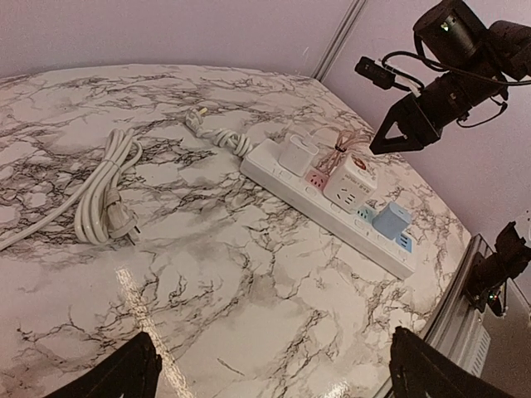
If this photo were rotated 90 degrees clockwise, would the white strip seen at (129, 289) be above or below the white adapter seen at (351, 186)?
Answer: above
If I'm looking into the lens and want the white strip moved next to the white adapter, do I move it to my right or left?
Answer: left
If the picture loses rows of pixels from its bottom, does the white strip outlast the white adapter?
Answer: no
